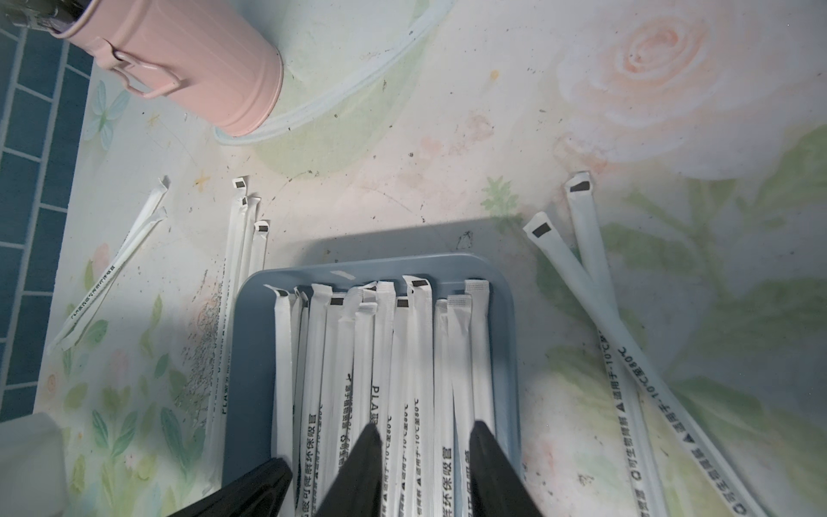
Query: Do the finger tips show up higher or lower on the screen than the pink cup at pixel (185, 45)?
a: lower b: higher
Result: a
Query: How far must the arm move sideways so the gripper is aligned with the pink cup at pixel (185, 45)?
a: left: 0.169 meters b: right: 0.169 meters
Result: a
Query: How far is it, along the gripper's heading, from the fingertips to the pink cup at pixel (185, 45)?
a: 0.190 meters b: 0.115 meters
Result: a
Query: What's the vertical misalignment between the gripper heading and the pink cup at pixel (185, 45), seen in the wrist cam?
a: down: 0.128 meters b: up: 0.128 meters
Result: b
